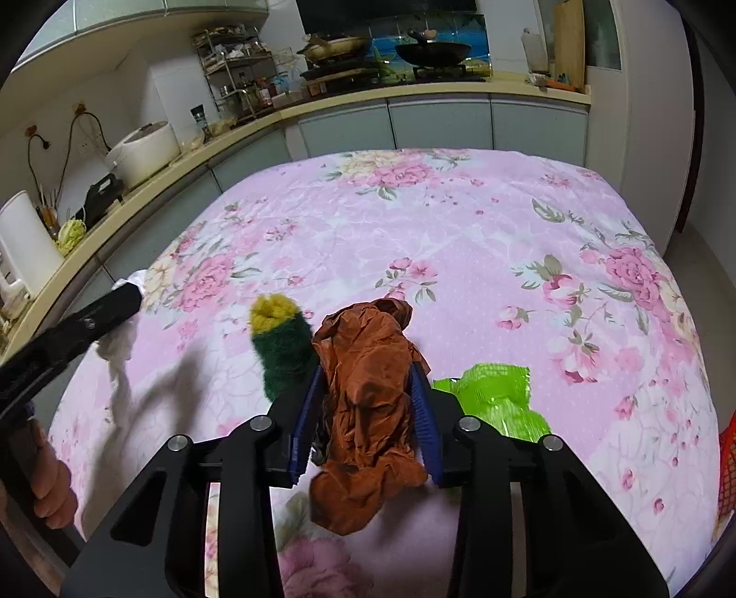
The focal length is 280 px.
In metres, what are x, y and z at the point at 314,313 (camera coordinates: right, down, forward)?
(-0.037, 0.008, 0.205)

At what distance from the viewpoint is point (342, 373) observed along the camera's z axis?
114mm

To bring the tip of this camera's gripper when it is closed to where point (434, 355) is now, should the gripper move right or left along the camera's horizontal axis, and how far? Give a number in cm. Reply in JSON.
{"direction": "right", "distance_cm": 3.9}

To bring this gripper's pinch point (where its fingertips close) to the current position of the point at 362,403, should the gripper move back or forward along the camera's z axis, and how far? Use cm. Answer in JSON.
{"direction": "back", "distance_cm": 3.5}

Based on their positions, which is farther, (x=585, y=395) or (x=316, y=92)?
(x=316, y=92)

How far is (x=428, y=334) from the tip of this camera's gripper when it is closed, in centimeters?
5.9

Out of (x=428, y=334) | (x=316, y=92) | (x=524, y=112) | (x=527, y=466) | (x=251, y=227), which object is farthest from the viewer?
(x=316, y=92)

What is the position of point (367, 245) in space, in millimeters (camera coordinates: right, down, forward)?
(2, -50, 248)

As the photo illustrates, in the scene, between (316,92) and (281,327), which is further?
(316,92)

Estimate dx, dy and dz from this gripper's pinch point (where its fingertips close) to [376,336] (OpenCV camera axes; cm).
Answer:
(0.4, -2.2, -1.2)

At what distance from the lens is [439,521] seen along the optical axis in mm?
96

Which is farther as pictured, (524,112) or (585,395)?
(524,112)

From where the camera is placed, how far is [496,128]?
77.1cm

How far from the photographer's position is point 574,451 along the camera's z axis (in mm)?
96

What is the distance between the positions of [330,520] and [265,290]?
0.197 m

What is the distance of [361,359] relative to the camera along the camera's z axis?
4.14 inches

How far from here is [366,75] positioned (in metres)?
0.893

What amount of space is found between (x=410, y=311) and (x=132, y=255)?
0.661m

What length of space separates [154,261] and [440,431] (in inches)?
28.51

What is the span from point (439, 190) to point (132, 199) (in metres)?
0.646

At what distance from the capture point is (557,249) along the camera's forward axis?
190mm

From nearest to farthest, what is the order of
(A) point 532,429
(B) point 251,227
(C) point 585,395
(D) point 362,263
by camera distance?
(A) point 532,429 → (C) point 585,395 → (D) point 362,263 → (B) point 251,227

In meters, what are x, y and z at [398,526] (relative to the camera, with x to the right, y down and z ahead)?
(0.015, 0.102, 0.098)

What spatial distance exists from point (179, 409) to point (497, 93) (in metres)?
1.098

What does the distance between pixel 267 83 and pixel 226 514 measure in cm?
164.0

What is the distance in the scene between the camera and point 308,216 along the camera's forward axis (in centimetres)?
31.0

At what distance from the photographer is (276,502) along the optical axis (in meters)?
0.114
